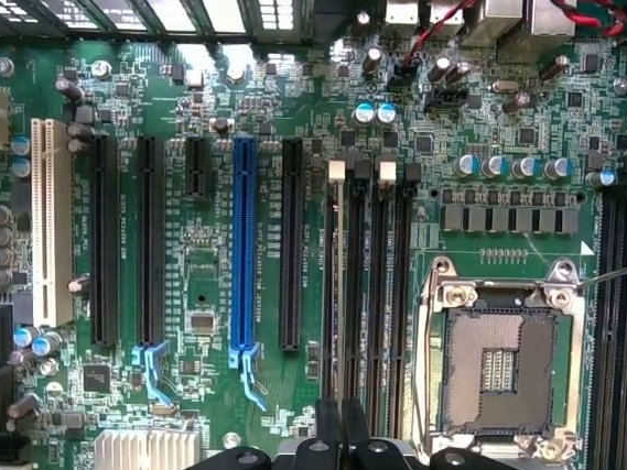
- Camera distance of the spot at pixel [469, 85]?
- ~19.5 cm
- I'd like the distance from the camera to the bare processor socket at [499, 368].
- ~19.7 cm
- i need the depth for the spot at pixel [97, 134]
- ~18.2 cm
- I want to know how far the spot at pixel [456, 217] is from the camera.
- ~19.0 cm
- How far is the bare processor socket at [499, 368] from the spot at pixel [136, 268]?
- ~17.1 cm
- depth of the spot at pixel [114, 59]
- ~18.9 cm
- please estimate depth for the spot at pixel [465, 233]
- ~19.6 cm
- What's the depth to the spot at pixel [624, 396]?
- ~19.8 cm
